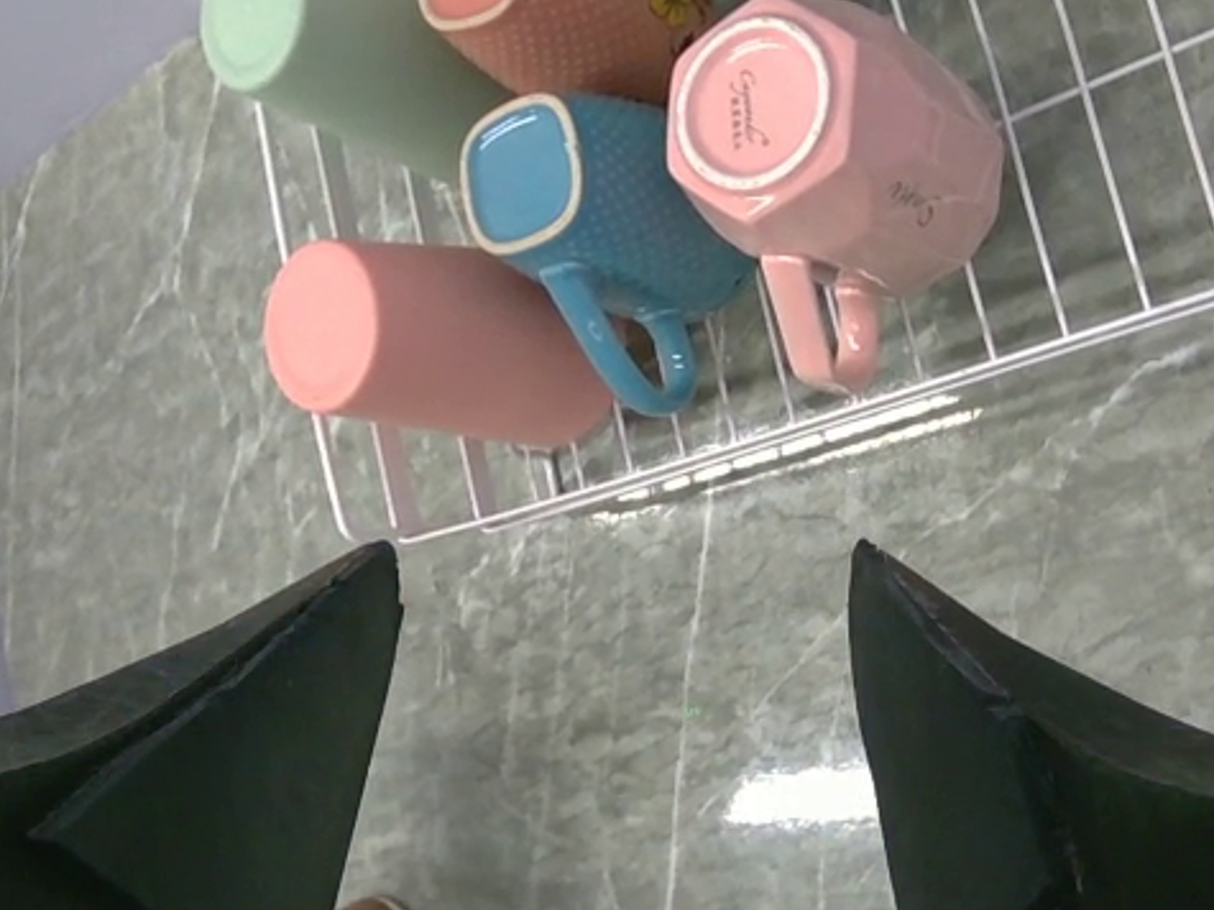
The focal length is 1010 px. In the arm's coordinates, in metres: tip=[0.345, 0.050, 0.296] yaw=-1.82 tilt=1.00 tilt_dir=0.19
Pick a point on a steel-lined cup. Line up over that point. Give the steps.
Steel-lined cup: pixel (318, 34)
Going straight down, the gripper lands at: (1053, 486)
Gap right in the picture ≈ -0.212 m
Gap up in the picture ≈ 0.163 m
Picture right, in the arm's axes = (cos(yaw), sin(yaw)) = (cos(-1.82), sin(-1.82)) = (-0.247, -0.969)
Picture up, in the arm's axes = (-sin(yaw), cos(yaw)) = (0.969, -0.247)
Move = gap right × picture right + gap up × picture up = -0.212 × (-0.247, -0.969) + 0.163 × (0.969, -0.247) = (0.210, 0.165) m
New position = tip + move = (0.345, 0.050) + (0.210, 0.165) = (0.555, 0.215) m
Distance to move = √(0.210² + 0.165²) = 0.267 m
Lined up before moving (within 0.02 m)? 0.267 ≥ 0.02, so no
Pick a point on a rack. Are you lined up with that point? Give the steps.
Rack: pixel (1199, 169)
Going straight down, the gripper lands at: (1053, 486)
Gap right in the picture ≈ 0.050 m
Gap up in the picture ≈ 0.114 m
Picture right, in the arm's axes = (cos(yaw), sin(yaw)) = (cos(-1.82), sin(-1.82)) = (-0.247, -0.969)
Picture up, in the arm's axes = (-sin(yaw), cos(yaw)) = (0.969, -0.247)
Move = gap right × picture right + gap up × picture up = 0.050 × (-0.247, -0.969) + 0.114 × (0.969, -0.247) = (0.098, -0.077) m
New position = tip + move = (0.345, 0.050) + (0.098, -0.077) = (0.443, -0.027) m
Distance to move = √(0.098² + (-0.077)²) = 0.125 m
Lined up (within 0.02 m)? 0.125 ≥ 0.02, so no
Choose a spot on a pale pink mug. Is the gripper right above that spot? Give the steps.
Pale pink mug: pixel (829, 144)
Going straight down, the gripper lands at: (1053, 486)
Gap right in the picture ≈ -0.022 m
Gap up in the picture ≈ 0.096 m
Picture right, in the arm's axes = (cos(yaw), sin(yaw)) = (cos(-1.82), sin(-1.82)) = (-0.247, -0.969)
Picture up, in the arm's axes = (-sin(yaw), cos(yaw)) = (0.969, -0.247)
Move = gap right × picture right + gap up × picture up = -0.022 × (-0.247, -0.969) + 0.096 × (0.969, -0.247) = (0.098, -0.002) m
New position = tip + move = (0.345, 0.050) + (0.098, -0.002) = (0.443, 0.048) m
Distance to move = √(0.098² + (-0.002)²) = 0.098 m
Lined up (within 0.02 m)? 0.098 ≥ 0.02, so no
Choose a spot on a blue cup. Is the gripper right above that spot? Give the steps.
Blue cup: pixel (573, 200)
Going straight down, the gripper lands at: (1053, 486)
Gap right in the picture ≈ -0.113 m
Gap up in the picture ≈ 0.094 m
Picture right, in the arm's axes = (cos(yaw), sin(yaw)) = (cos(-1.82), sin(-1.82)) = (-0.247, -0.969)
Picture up, in the arm's axes = (-sin(yaw), cos(yaw)) = (0.969, -0.247)
Move = gap right × picture right + gap up × picture up = -0.113 × (-0.247, -0.969) + 0.094 × (0.969, -0.247) = (0.119, 0.086) m
New position = tip + move = (0.345, 0.050) + (0.119, 0.086) = (0.464, 0.136) m
Distance to move = √(0.119² + 0.086²) = 0.147 m
Lined up (within 0.02 m)? 0.147 ≥ 0.02, so no
